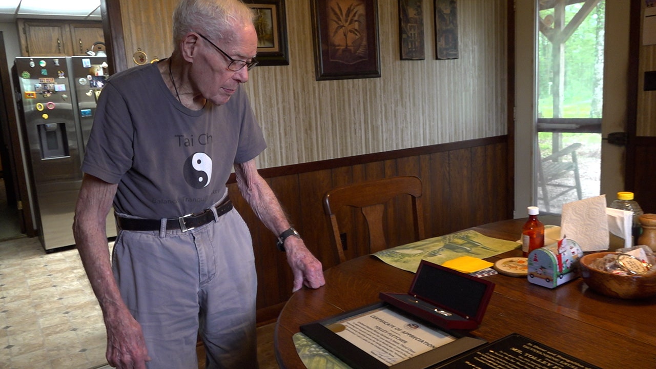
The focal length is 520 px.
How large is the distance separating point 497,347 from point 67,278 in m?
3.94

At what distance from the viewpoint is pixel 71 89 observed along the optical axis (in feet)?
15.9

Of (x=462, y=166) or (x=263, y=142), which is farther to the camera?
(x=462, y=166)

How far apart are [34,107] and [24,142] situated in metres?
0.64

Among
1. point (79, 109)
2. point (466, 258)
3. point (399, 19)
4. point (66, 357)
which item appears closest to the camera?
point (466, 258)

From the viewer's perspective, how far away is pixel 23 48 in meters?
5.40

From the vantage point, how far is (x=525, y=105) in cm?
384

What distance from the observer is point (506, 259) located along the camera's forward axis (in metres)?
1.48

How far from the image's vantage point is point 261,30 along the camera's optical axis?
274 centimetres

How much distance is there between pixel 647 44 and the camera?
3.07 metres

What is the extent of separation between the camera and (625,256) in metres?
1.25

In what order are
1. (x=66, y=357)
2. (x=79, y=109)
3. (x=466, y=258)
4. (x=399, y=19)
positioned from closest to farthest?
(x=466, y=258), (x=66, y=357), (x=399, y=19), (x=79, y=109)

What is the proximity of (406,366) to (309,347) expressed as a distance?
21 centimetres

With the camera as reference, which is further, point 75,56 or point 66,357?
point 75,56

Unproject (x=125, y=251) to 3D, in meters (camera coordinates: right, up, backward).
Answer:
(-0.52, -0.17, -1.33)

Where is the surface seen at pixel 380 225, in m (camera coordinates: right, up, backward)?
(0.19, -0.15, -1.90)

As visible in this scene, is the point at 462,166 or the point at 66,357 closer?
the point at 66,357

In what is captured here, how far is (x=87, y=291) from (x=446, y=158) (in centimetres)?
275

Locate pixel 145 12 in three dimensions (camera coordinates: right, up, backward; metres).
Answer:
(-0.86, 0.81, -2.43)

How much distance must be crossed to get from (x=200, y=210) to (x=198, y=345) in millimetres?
1531

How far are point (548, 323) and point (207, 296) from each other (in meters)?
0.86

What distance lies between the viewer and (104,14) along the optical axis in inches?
92.4

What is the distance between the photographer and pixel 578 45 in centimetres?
343
